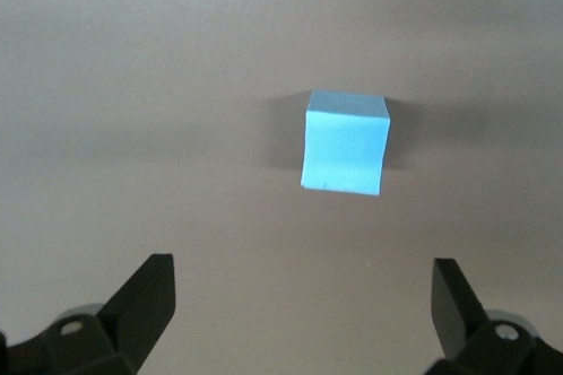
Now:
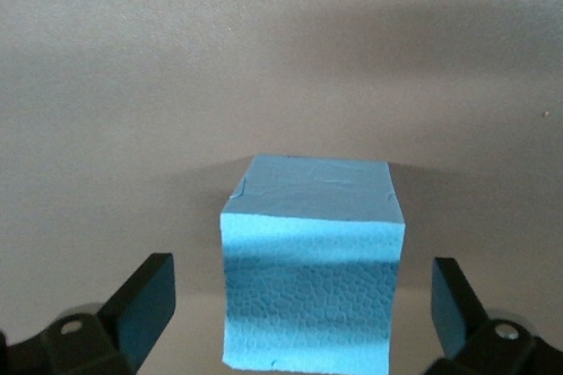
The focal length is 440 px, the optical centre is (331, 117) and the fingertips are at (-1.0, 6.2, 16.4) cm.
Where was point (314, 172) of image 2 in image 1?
[345, 98]
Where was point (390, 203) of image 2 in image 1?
[383, 111]
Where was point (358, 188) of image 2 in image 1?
[368, 105]
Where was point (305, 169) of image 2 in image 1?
[340, 97]
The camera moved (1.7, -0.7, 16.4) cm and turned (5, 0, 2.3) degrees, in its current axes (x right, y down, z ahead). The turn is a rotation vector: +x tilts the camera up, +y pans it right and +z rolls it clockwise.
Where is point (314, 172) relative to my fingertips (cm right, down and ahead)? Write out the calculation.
In image 1: (345, 98)
Lens distortion: small
Without the rotation = (345, 98) rotated by (-5, 0, -2.3) degrees = (345, 136)
Parallax in y = 136 − 172 = -36 px
Pixels from centre = 136 − 117 = 19 px
Depth = (focal length × move down − pixels from centre × move ahead) / parallax = (440 × (-0.7) − 19 × 16.4) / (-36) = (-308 − 311.6) / (-36) = -619.6 / (-36) = 17.2 cm
Right of the camera = (x − centre x) × depth / focal length = (314 − 331) × 17.2 / 440 = -0.7 cm
Down from the camera = (y − centre y) × depth / focal length = (172 − 117) × 17.2 / 440 = 2.1 cm
Offset = (right, down, depth) − fingertips = (-0.7, 2.1, 17.2) − (-1.0, 6.2, 16.4) = (0.3, -4.1, 0.8) cm
Between the fingers? no
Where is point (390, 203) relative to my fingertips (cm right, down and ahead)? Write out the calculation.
In image 1: (383, 111)
Lens distortion: small
Without the rotation = (383, 111) rotated by (-5, 0, -2.3) degrees = (384, 147)
Parallax in y = 147 − 203 = -56 px
Pixels from centre = 147 − 117 = 30 px
Depth = (focal length × move down − pixels from centre × move ahead) / parallax = (440 × (-0.7) − 30 × 16.4) / (-56) = (-308 − 492) / (-56) = -800 / (-56) = 14.3 cm
Right of the camera = (x − centre x) × depth / focal length = (390 − 331) × 14.3 / 440 = 1.9 cm
Down from the camera = (y − centre y) × depth / focal length = (203 − 117) × 14.3 / 440 = 2.8 cm
Offset = (right, down, depth) − fingertips = (1.9, 2.8, 14.3) − (-1.0, 6.2, 16.4) = (2.9, -3.4, -2.1) cm
Between the fingers? no
